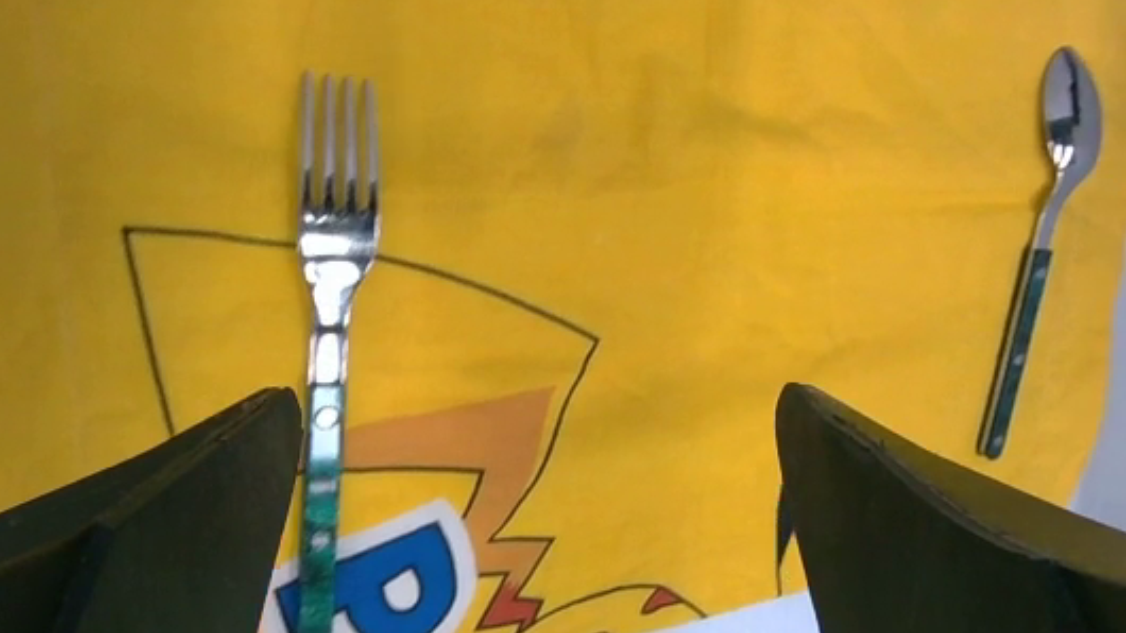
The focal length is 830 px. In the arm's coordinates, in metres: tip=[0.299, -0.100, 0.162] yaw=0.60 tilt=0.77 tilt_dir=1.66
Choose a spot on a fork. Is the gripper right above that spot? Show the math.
Fork: at (340, 224)
Going straight down, the gripper lands at: (360, 278)
Gap right in the image ≈ -0.005 m
Gap up in the image ≈ 0.018 m
Image right, in the arm's axes = (cos(yaw), sin(yaw)) = (cos(0.60), sin(0.60)) = (0.825, 0.565)
Image up, in the arm's axes = (-sin(yaw), cos(yaw)) = (-0.565, 0.825)
Move = gap right · image right + gap up · image up = -0.005 · (0.825, 0.565) + 0.018 · (-0.565, 0.825) = (-0.014, 0.012) m
Target = tip + move = (0.299, -0.100) + (-0.014, 0.012) = (0.285, -0.088) m
Distance to move = √((-0.014)² + 0.012²) = 0.018 m
Lined up (within 0.02 m)? 0.018 < 0.02, so yes
